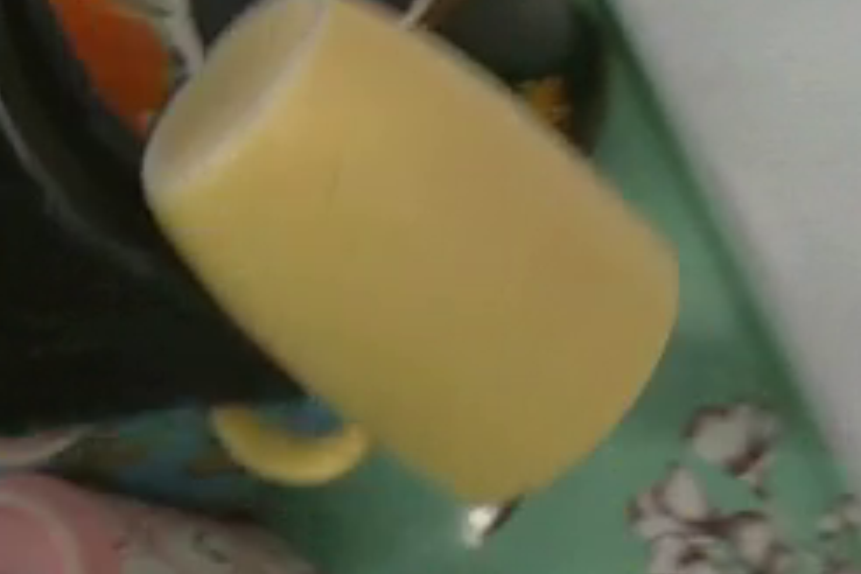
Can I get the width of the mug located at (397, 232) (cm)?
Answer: 7.7 centimetres
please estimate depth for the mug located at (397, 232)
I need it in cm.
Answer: 28.1 centimetres
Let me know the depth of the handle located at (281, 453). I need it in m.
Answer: 0.339 metres
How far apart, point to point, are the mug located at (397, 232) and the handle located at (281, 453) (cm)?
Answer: 8.1 centimetres
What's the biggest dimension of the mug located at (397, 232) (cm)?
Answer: 11.8 centimetres
